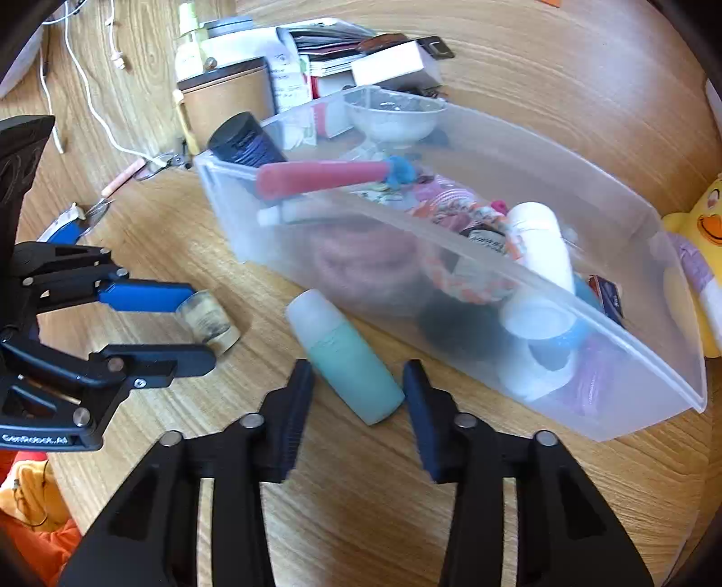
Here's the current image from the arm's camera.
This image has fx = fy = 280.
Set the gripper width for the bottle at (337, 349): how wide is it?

About 2.4 centimeters.

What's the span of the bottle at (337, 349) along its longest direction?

About 6.8 centimeters.

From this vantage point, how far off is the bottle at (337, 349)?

About 11.8 centimeters.

